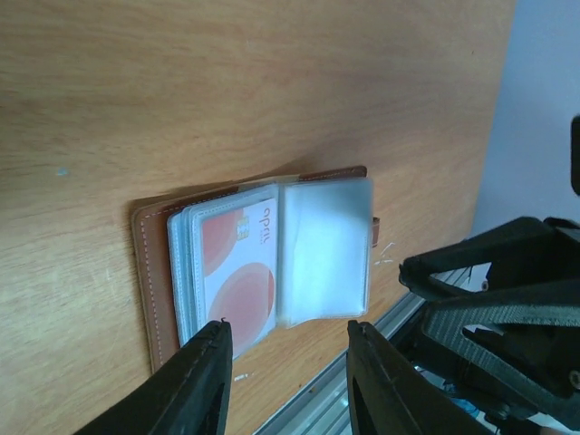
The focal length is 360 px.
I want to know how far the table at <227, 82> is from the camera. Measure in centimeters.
It's about 16.5 centimetres away.

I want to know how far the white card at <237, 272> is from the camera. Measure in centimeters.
It's about 18.3 centimetres away.

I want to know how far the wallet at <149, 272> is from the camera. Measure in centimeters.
It's about 15.2 centimetres away.

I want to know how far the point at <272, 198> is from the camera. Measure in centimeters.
It's about 19.3 centimetres away.

